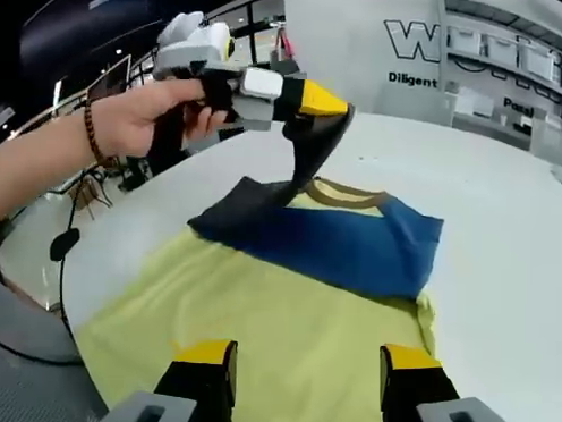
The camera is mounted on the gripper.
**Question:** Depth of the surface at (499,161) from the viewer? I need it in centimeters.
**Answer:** about 47.5 cm

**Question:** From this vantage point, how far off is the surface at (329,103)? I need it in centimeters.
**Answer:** about 19.3 cm

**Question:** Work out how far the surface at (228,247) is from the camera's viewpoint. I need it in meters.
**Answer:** about 0.297 m

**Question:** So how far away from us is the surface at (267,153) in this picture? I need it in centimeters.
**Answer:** about 58.7 cm

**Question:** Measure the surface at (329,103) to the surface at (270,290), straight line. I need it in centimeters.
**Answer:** about 18.6 cm

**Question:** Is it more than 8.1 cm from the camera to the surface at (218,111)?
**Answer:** yes

